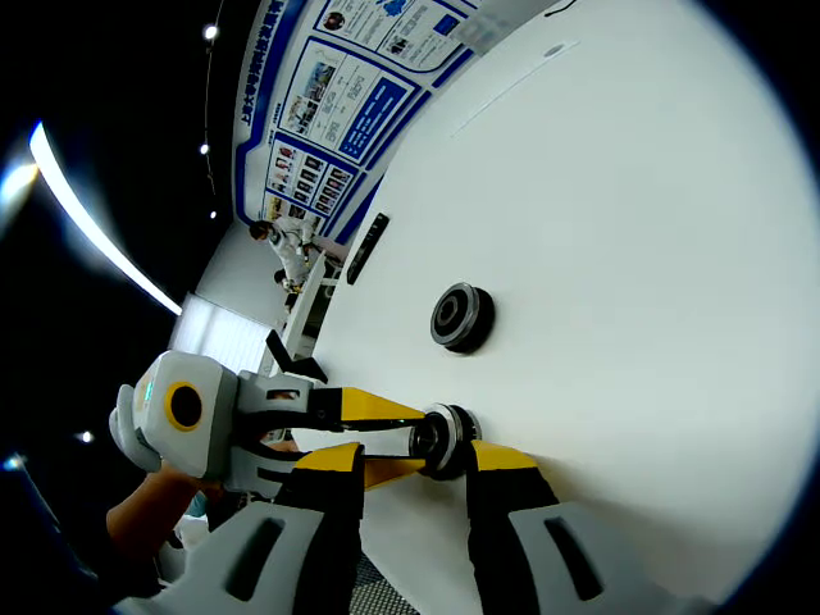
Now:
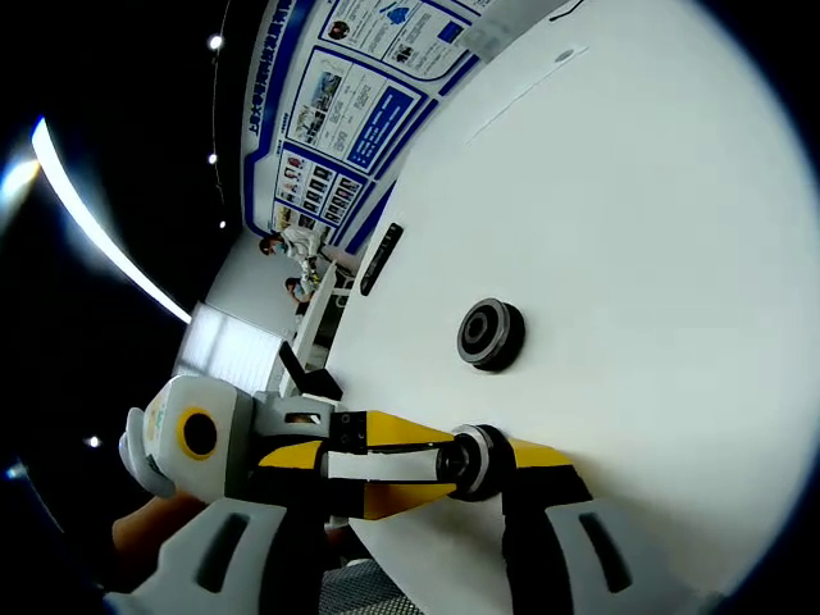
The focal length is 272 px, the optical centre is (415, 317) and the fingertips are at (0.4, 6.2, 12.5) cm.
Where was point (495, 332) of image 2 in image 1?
[464, 315]
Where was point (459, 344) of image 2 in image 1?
[432, 326]
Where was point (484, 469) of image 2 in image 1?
[452, 447]
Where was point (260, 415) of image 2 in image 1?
[244, 392]
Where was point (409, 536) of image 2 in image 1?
[384, 511]
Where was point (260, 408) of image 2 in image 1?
[244, 385]
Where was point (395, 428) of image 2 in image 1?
[368, 404]
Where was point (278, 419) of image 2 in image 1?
[260, 396]
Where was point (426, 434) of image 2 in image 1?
[397, 411]
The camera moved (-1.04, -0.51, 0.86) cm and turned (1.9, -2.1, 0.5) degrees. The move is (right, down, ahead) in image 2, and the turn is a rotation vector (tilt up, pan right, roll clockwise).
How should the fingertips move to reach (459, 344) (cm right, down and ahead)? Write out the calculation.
In image 1: (432, 326)
Lens distortion: small
Corrected for the turn = (432, 326) rotated by (-1.9, 2.1, -0.5) degrees = (442, 335)
Parallax in x = 442 − 459 = -17 px
Pixels from centre = 442 − 415 = 27 px
Depth = (focal length × move right − pixels from centre × move ahead) ÷ parallax = (272 × (-1.04) − 27 × 0.86) ÷ (-17) = (-282.88 − 23.22) ÷ (-17) = -306.1 ÷ (-17) = 18.0 cm
Right of the camera = (x − centre x) × depth ÷ focal length = (459 − 415) × 18.0 ÷ 272 = 2.9 cm
Down from the camera = (y − centre y) × depth ÷ focal length = (344 − 317) × 18.0 ÷ 272 = 1.8 cm
From the fingertips = (right, down, depth) − fingertips = (2.9, 1.8, 18.0) − (0.4, 6.2, 12.5) = (2.5, -4.4, 5.5) cm
Between the fingers? no
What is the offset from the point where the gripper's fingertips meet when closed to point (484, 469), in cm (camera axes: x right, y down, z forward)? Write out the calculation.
In image 1: (452, 447)
Lens distortion: too large to triangulate
Depth ≈ 11.0 cm
Right of the camera ≈ 3.2 cm
Down from the camera ≈ 7.1 cm
From the fingertips = (right, down, depth) − fingertips = (3.2, 7.1, 11.0) − (0.4, 6.2, 12.5) = (2.8, 0.9, -1.5) cm
Between the fingers? maybe
